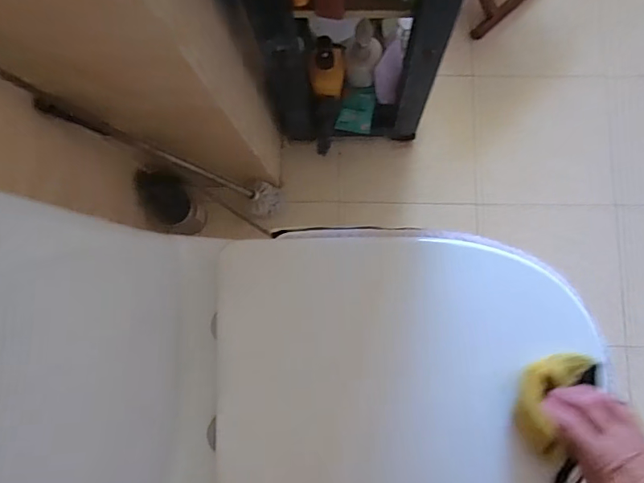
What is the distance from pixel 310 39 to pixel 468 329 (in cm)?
61.2

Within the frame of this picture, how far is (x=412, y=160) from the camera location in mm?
1000

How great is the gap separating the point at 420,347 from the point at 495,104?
68.0 centimetres

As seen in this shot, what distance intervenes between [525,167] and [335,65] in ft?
1.504

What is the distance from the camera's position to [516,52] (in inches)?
39.70

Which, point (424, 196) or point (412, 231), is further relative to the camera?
point (424, 196)

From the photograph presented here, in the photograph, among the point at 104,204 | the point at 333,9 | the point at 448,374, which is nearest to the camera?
the point at 448,374

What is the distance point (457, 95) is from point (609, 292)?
531 mm

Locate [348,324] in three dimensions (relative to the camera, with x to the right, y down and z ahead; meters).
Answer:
(0.033, 0.101, 0.557)

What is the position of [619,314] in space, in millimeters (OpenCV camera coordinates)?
(612, 151, 905)

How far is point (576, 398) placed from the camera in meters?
0.452

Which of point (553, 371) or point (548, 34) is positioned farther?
point (548, 34)

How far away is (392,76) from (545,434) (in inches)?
25.45

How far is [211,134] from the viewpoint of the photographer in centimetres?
79.1

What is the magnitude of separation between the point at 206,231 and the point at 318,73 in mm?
388

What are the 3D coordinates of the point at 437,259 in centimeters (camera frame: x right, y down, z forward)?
(14.0, 2.2, 54.4)

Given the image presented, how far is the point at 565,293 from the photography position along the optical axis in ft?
1.664

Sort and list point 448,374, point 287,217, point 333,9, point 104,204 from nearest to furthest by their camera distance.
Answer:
point 448,374 < point 333,9 < point 104,204 < point 287,217

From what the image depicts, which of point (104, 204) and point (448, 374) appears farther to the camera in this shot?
point (104, 204)

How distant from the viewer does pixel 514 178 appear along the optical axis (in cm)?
96.5

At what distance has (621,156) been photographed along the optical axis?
0.941m

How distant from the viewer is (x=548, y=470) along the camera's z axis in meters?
0.482

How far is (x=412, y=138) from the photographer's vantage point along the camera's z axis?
99.3 centimetres
